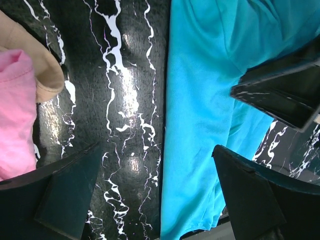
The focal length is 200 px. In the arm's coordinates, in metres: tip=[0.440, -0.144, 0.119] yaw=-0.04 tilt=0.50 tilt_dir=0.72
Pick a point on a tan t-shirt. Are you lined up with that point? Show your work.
Tan t-shirt: pixel (42, 65)
Going straight down, the gripper lands at: (126, 96)
Offset right in the image ≈ -0.077 m
Offset up in the image ≈ 0.046 m
Image right, in the arm's axes = (cos(yaw), sin(yaw)) = (cos(-0.04), sin(-0.04)) = (0.999, -0.040)
Image up, in the arm's axes = (-sin(yaw), cos(yaw)) = (0.040, 0.999)
Move = offset right × image right + offset up × image up = -0.077 × (0.999, -0.040) + 0.046 × (0.040, 0.999) = (-0.075, 0.049) m
Target = tip + move = (0.440, -0.144) + (-0.075, 0.049) = (0.365, -0.095) m
Length of the move = √((-0.075)² + 0.049²) = 0.090 m
Lined up (within 0.02 m)? 0.090 ≥ 0.02, so no
